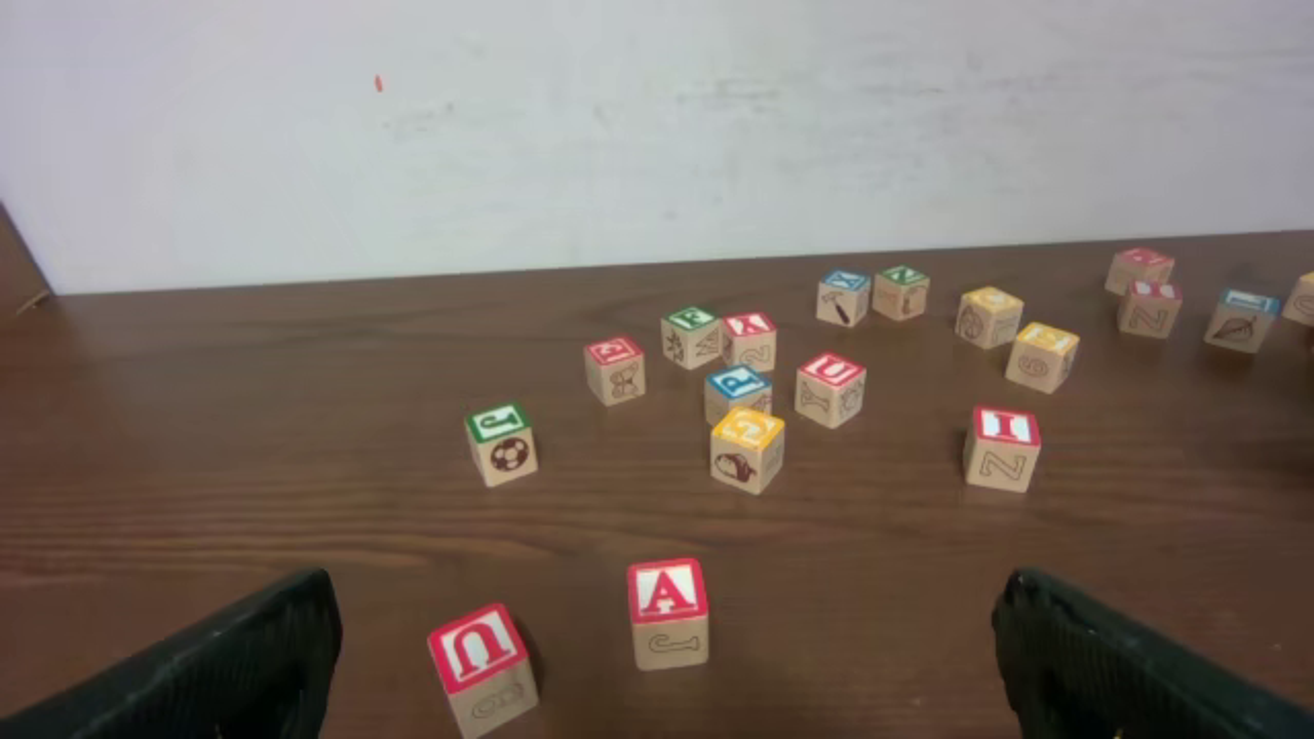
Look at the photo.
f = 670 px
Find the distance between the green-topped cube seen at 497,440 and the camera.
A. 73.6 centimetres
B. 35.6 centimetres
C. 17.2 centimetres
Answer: B
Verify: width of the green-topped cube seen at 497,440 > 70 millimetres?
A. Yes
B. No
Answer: B
